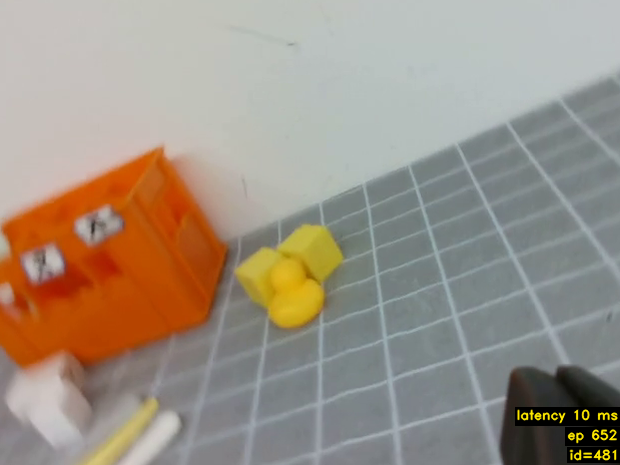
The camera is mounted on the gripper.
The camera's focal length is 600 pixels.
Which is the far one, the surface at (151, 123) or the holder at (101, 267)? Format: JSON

{"answer": "surface at (151, 123)"}

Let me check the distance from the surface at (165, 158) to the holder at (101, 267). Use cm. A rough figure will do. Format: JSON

{"answer_cm": 14}

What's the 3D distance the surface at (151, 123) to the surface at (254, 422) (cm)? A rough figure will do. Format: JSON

{"answer_cm": 35}

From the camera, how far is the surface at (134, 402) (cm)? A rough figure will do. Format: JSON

{"answer_cm": 49}

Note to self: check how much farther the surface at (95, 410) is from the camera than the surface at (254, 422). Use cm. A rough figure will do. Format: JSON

{"answer_cm": 10}

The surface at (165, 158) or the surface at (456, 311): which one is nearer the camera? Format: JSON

{"answer": "surface at (456, 311)"}

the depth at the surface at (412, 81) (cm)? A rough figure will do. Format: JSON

{"answer_cm": 60}

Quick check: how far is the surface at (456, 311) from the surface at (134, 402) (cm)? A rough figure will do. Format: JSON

{"answer_cm": 27}

